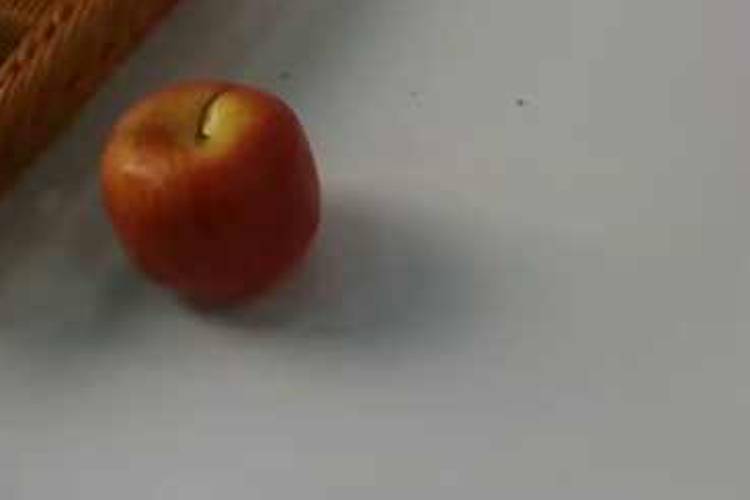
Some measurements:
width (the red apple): 3.0 inches
